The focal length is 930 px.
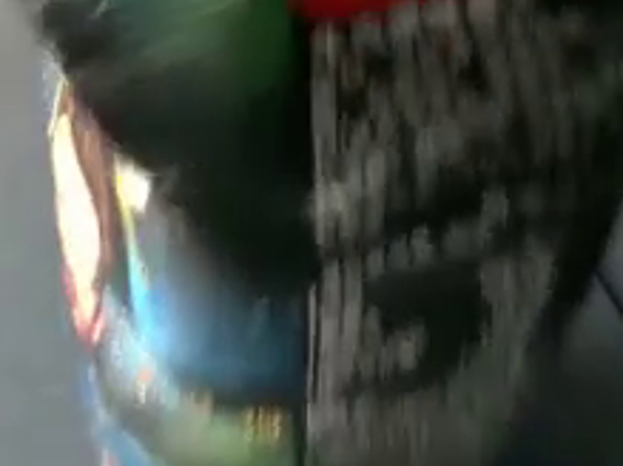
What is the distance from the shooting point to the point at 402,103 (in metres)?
0.07

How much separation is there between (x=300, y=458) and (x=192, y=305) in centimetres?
2.7

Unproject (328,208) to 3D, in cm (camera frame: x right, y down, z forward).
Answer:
(0.1, -0.2, 7.4)

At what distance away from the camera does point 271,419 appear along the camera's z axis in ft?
0.32

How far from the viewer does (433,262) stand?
8.1cm

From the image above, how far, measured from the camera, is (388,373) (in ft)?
0.30

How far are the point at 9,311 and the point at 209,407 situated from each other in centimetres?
13.8

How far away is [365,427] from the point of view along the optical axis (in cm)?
9.9

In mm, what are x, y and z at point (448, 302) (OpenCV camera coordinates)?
(12, 6, 85)

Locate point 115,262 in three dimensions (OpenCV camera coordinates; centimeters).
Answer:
(-1.9, 0.3, 8.7)

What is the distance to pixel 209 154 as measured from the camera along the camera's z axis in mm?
69

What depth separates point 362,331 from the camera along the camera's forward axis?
3.39 inches

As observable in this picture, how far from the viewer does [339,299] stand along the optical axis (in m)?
0.08

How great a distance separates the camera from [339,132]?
0.07m
